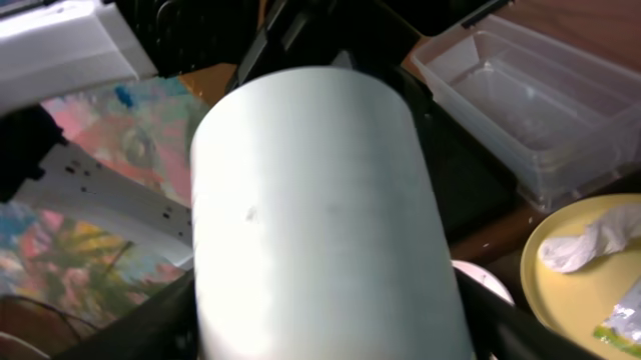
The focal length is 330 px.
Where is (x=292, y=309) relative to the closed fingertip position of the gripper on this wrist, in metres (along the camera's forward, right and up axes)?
(-0.031, -0.005, 0.009)

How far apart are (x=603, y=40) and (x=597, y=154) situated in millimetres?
259

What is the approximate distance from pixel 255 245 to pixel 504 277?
1.245 feet

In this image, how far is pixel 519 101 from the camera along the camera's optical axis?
0.494 meters

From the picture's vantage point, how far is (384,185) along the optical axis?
0.077 m

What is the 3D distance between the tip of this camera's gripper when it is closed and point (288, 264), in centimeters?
3.3

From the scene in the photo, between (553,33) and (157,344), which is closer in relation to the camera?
(157,344)

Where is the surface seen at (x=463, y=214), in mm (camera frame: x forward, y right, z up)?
(428, 192, -48)

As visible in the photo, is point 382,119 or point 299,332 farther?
point 382,119

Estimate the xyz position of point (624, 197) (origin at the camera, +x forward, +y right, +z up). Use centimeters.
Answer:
(33.1, 31.5, -2.0)

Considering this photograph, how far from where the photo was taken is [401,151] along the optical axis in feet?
0.281

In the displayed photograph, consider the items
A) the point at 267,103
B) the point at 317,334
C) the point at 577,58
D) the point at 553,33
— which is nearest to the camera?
the point at 317,334

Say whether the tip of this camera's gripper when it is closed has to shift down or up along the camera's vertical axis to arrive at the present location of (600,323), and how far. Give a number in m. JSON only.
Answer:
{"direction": "down", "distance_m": 0.099}

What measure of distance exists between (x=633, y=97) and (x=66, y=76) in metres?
0.516

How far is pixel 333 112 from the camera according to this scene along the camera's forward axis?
0.081 metres

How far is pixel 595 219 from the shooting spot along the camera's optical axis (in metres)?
0.341

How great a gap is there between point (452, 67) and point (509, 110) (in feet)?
0.445

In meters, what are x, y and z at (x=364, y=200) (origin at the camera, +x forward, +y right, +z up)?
(0.073, 0.010, -0.005)

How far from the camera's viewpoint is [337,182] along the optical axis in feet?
0.243

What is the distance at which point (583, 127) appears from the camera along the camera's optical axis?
415 mm

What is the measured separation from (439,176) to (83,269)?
1.613 meters

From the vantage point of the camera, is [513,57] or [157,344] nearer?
[157,344]

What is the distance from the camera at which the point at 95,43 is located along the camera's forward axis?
212 millimetres

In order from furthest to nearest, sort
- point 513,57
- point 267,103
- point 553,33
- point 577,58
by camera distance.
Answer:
point 553,33, point 513,57, point 577,58, point 267,103

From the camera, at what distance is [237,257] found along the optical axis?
71 mm

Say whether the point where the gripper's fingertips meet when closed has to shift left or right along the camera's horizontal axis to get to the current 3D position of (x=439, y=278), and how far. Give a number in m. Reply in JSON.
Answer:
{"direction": "right", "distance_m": 0.029}

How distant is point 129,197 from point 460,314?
1.280ft
